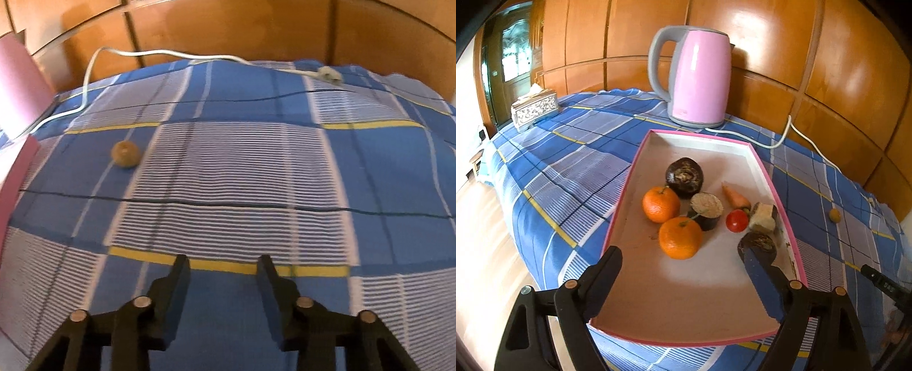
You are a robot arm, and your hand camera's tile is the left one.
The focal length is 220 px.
For pixel 100,135 versus pixel 184,261, the deeper object is pixel 100,135.
Along the camera's viewing axis, the small yellow-brown fruit seen at 126,154 is 7 in out.
The plug seen at 328,75 is at a depth of 10 in.
The distance from the camera to pixel 194,111 is 10 in.
The 3D distance between the plug seen at 328,75 and the small yellow-brown fruit seen at 126,154 comes to 11 in.
Pixel 196,286 appears at a camera distance of 5 in.
